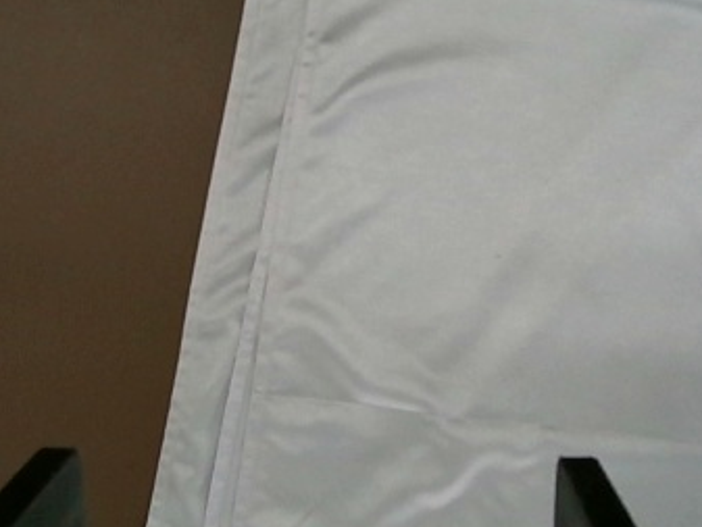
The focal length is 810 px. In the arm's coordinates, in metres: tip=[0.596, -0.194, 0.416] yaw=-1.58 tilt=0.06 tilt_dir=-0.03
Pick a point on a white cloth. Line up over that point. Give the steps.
White cloth: pixel (569, 188)
Where the gripper would land: (357, 260)
Gap right in the picture: about 0.153 m
Gap up in the picture: about 0.049 m
Picture right, in the arm's axes = (cos(yaw), sin(yaw)) = (cos(-1.58), sin(-1.58)) = (-0.009, -1.000)
Picture up, in the arm's axes = (-sin(yaw), cos(yaw)) = (1.000, -0.009)
Move = gap right * picture right + gap up * picture up = 0.153 * (-0.009, -1.000) + 0.049 * (1.000, -0.009) = (0.048, -0.153) m
New position = tip + move = (0.596, -0.194) + (0.048, -0.153) = (0.644, -0.347) m
Distance to move = sqrt(0.048^2 + (-0.153)^2) = 0.160 m
Lined up already (within 0.02 m)? 0.160 >= 0.02, so no
